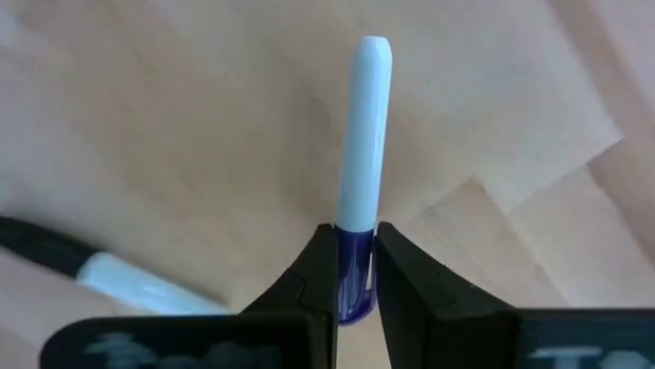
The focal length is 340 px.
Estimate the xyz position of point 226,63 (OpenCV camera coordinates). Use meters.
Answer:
(-0.030, -0.036, 0.102)

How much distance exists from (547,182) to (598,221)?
0.081 ft

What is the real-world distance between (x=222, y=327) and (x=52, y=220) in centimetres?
12.1

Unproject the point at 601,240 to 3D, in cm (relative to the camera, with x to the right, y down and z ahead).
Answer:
(9.6, 2.0, 11.9)

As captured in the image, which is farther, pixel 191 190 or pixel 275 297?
pixel 191 190

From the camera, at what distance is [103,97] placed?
4.16 inches

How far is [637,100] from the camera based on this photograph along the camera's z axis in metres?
0.104

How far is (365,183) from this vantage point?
3.69 inches

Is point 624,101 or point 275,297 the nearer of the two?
point 275,297

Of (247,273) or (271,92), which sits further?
(247,273)

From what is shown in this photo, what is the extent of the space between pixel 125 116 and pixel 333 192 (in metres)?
0.070

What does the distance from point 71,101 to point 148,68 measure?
0.028 m

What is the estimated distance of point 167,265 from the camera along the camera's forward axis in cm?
12.6

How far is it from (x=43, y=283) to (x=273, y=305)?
121 millimetres

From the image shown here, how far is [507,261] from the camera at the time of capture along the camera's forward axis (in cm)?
12.3

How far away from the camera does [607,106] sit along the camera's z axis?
0.342 ft

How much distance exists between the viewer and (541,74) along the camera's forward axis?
0.333ft

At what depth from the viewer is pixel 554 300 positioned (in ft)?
0.421

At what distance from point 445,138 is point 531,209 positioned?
40 millimetres

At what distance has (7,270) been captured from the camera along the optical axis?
0.127 metres

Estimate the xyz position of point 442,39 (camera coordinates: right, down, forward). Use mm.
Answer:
(33, -42, 99)
